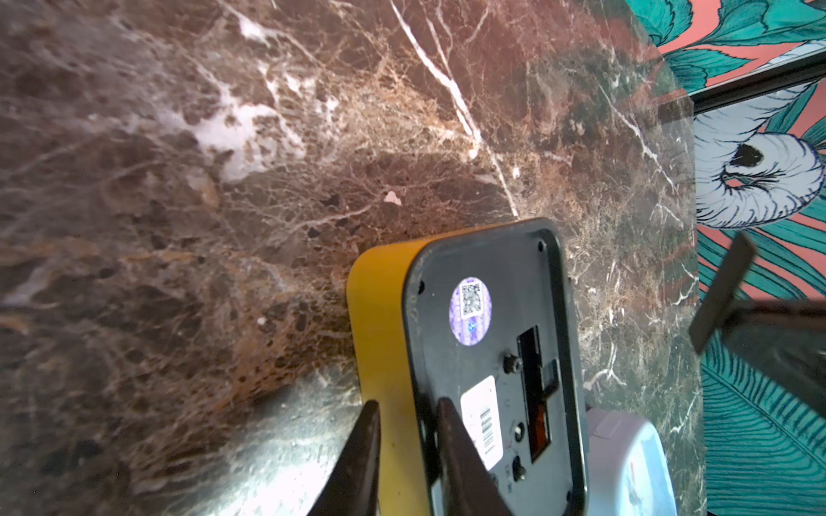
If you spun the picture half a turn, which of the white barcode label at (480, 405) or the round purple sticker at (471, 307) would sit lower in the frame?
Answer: the round purple sticker
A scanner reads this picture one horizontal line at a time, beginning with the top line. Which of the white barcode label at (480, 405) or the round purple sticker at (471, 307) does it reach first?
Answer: the round purple sticker
